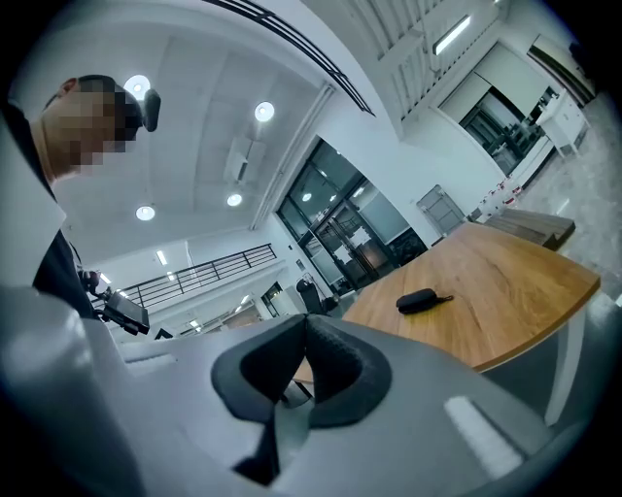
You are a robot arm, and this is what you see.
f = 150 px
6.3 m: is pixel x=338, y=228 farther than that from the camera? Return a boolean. false
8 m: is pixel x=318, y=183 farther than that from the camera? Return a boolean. false
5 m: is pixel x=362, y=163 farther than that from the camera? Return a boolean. false
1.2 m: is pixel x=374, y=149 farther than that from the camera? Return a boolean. true
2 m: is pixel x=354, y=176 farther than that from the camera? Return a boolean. true
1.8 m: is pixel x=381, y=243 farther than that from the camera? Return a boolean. true
